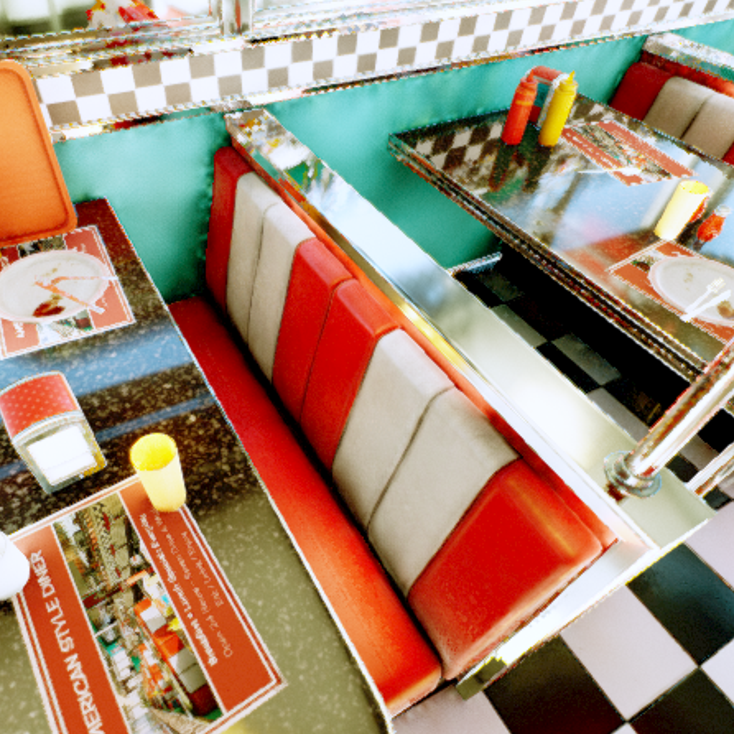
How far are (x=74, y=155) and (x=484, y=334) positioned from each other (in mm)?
1310

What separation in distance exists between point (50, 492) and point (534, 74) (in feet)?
7.24

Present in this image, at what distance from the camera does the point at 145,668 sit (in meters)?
0.75

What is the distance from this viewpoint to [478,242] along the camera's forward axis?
293 cm

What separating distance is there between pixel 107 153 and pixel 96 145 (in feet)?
0.13

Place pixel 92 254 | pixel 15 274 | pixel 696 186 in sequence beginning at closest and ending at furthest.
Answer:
1. pixel 15 274
2. pixel 92 254
3. pixel 696 186

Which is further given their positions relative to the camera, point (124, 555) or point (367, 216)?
point (367, 216)

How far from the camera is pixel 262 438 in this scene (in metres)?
1.60

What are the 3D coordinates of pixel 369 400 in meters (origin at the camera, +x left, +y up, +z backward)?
(0.00, -0.08, -1.27)

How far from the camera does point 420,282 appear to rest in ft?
3.92

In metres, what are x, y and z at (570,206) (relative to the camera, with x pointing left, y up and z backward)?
(-0.65, 0.52, -1.86)

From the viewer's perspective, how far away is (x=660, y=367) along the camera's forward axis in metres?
2.51

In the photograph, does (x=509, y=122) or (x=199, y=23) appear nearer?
(x=199, y=23)

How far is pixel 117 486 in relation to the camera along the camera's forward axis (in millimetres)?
950

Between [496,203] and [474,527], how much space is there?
1.17m

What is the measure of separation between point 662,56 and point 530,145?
3.06 ft

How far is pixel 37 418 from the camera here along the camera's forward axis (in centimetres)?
82

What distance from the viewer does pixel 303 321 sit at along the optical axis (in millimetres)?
1453

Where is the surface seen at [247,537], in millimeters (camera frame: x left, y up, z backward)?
(219, -311, -918)

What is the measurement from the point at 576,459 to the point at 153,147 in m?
1.51

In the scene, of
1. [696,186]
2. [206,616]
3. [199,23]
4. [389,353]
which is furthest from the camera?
[696,186]

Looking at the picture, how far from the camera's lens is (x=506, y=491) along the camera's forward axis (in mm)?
980

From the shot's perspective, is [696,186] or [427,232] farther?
[427,232]
